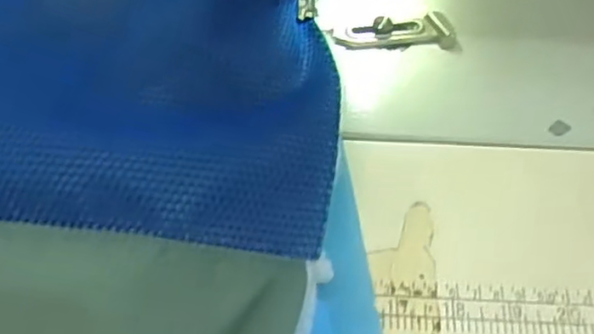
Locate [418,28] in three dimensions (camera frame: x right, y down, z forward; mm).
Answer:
(70, -80, 370)

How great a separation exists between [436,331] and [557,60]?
0.183m

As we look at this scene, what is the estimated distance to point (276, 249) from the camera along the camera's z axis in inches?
10.82

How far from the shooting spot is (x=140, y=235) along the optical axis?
26.2 centimetres

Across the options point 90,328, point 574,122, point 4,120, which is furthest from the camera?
point 574,122

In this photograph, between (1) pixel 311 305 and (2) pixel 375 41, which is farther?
(2) pixel 375 41

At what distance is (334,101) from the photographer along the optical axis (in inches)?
12.40

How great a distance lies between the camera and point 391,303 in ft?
0.963

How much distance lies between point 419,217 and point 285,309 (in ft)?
0.292

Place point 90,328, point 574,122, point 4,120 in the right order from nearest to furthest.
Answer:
1. point 90,328
2. point 4,120
3. point 574,122

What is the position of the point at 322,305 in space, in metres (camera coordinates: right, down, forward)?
(0.011, 0.060, 0.273)

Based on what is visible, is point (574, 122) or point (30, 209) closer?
point (30, 209)

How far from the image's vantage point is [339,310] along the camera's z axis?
0.277 meters

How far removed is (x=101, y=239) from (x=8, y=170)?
0.180ft

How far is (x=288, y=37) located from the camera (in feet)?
1.104

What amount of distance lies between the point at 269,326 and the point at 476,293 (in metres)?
0.101

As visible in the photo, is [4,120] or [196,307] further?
[4,120]

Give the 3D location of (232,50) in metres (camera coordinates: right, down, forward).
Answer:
(-0.032, -0.058, 0.317)

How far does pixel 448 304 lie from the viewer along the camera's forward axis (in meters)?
0.294

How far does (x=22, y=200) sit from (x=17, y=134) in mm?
36

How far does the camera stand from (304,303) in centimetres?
26.9

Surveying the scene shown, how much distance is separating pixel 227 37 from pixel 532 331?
0.202 metres

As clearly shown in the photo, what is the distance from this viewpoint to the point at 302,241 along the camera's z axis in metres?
0.280
